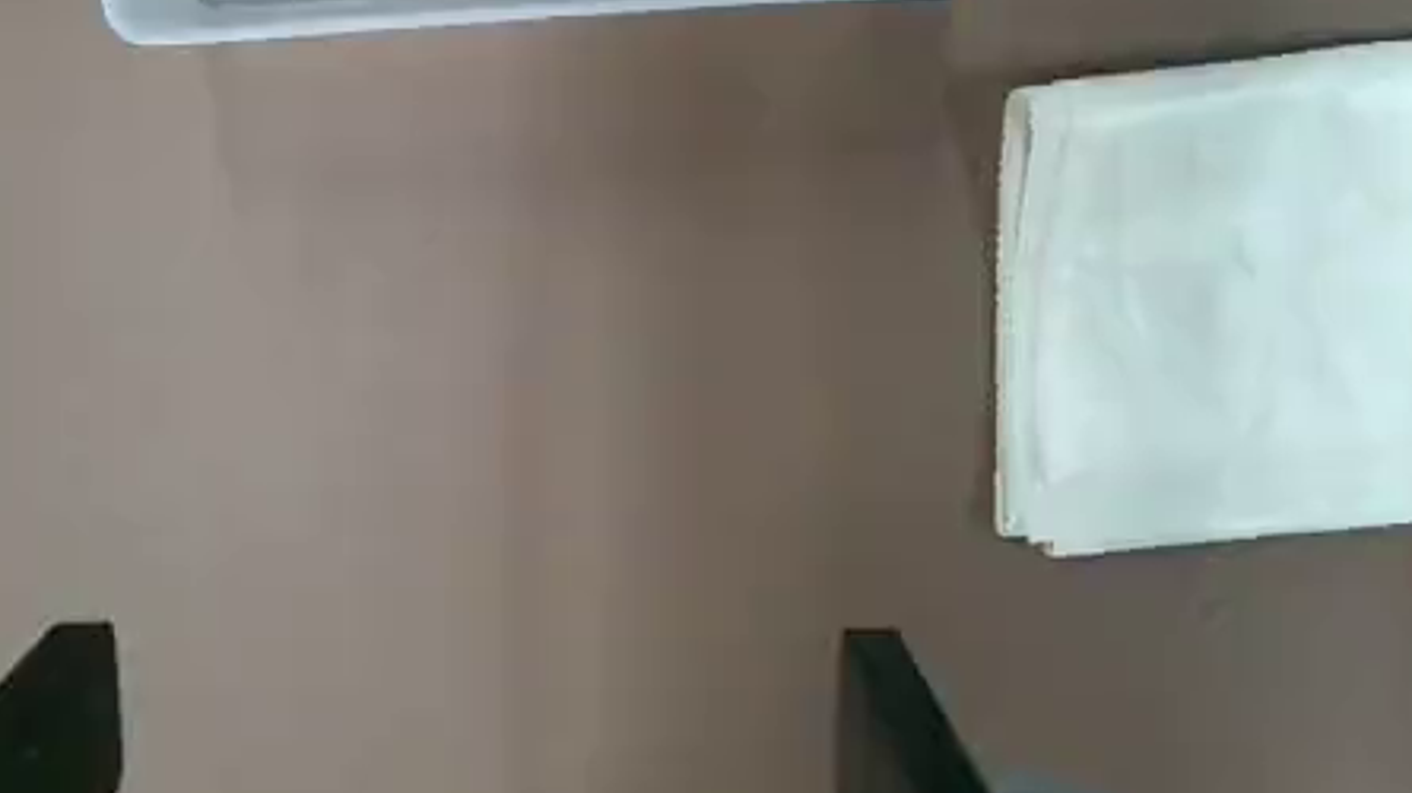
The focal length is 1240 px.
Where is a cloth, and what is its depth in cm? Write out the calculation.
Position in the image: (1283, 264)
Endpoints: (1258, 62), (1302, 529)
Size in the image = √((1302 - 1258)² + (529 - 62)²) = 469 px
True size ≈ 23.4 cm
Depth = focal length × true size / size in the image = 1240 × 23.4 / 469 = 61.9 cm
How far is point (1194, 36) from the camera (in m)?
0.571
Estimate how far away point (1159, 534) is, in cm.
60.6
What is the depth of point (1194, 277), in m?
0.579
